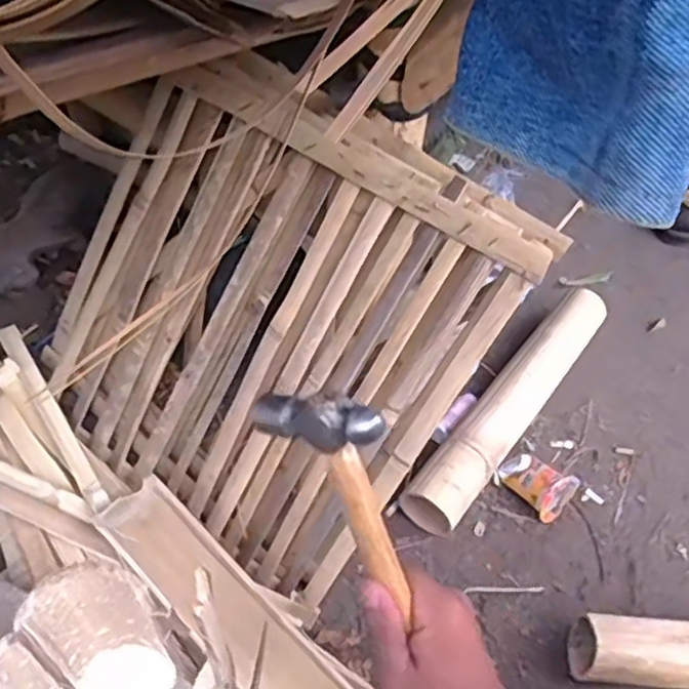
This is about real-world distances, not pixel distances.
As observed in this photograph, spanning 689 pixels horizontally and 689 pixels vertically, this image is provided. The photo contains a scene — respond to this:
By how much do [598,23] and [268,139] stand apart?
64.5 cm

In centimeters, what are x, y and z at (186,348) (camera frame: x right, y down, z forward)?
(-21.2, 0.5, 95.3)

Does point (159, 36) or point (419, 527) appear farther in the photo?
point (419, 527)

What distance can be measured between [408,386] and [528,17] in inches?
21.61

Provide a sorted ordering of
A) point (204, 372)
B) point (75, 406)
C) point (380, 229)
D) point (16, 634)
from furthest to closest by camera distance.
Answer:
1. point (75, 406)
2. point (204, 372)
3. point (380, 229)
4. point (16, 634)

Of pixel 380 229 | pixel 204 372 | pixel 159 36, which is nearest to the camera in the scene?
pixel 159 36

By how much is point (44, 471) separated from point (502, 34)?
805 mm

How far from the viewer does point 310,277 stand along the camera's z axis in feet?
2.584

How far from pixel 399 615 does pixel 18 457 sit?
0.626 m

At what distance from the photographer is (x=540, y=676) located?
0.809 metres

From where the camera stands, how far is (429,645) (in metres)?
0.421

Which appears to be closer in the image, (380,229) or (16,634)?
(16,634)

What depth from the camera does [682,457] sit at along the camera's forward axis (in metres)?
1.033

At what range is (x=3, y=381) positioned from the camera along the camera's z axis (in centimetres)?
94.5

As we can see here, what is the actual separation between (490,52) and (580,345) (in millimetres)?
954

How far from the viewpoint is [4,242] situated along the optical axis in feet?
3.503

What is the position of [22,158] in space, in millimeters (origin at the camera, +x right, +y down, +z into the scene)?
(-611, -353, 1348)

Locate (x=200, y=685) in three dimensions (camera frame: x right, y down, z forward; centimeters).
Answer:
(-8.3, 19.7, 41.1)

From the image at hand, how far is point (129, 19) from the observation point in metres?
0.438

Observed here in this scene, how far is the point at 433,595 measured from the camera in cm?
43.6

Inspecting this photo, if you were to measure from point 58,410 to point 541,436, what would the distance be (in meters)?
0.671

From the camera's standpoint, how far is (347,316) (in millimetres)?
770

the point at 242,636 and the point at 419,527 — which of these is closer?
the point at 242,636
